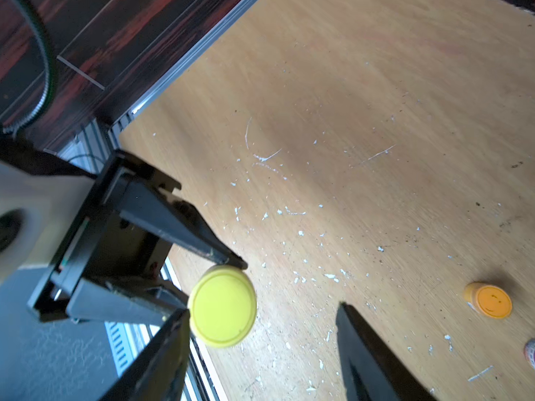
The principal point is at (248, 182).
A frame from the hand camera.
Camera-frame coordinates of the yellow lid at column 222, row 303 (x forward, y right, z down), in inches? (4.6, -0.6, 2.1)
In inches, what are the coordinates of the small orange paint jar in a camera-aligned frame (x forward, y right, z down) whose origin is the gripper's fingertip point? (7.0, 10.2, 2.9)
